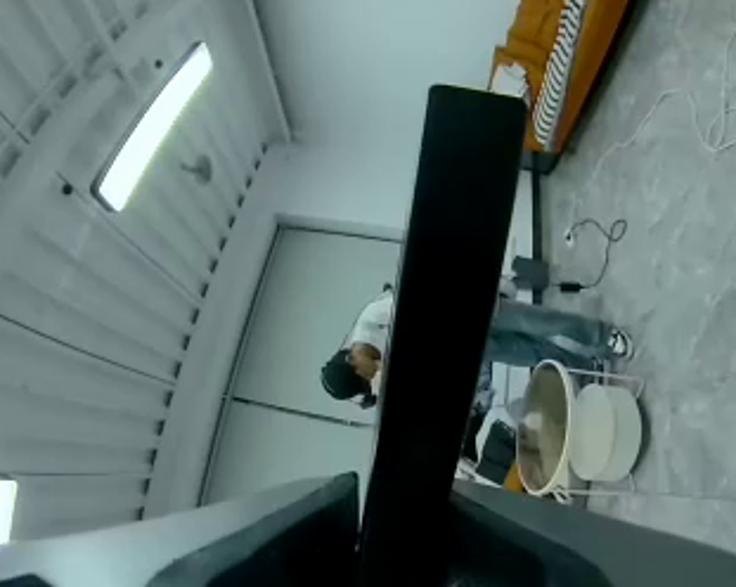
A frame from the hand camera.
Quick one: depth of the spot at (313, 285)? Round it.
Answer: ~330 centimetres.
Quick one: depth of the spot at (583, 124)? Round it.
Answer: ~234 centimetres.
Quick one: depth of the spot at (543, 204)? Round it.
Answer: ~316 centimetres.
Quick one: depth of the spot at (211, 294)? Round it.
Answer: ~304 centimetres.
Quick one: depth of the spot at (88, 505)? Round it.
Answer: ~176 centimetres.
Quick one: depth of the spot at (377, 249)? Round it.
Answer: ~340 centimetres.
